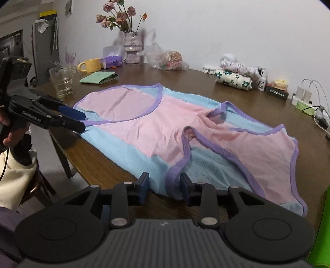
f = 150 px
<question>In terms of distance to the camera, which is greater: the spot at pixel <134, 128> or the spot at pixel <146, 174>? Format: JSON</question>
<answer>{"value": "spot at pixel <134, 128>"}</answer>
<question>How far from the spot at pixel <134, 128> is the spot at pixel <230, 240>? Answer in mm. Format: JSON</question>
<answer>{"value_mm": 232}</answer>
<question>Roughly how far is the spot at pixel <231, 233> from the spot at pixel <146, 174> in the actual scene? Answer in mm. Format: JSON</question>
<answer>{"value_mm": 92}</answer>
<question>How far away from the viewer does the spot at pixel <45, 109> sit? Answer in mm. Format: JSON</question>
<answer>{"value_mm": 181}</answer>
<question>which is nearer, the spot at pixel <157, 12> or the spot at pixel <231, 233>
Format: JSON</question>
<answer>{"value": "spot at pixel <231, 233>"}</answer>
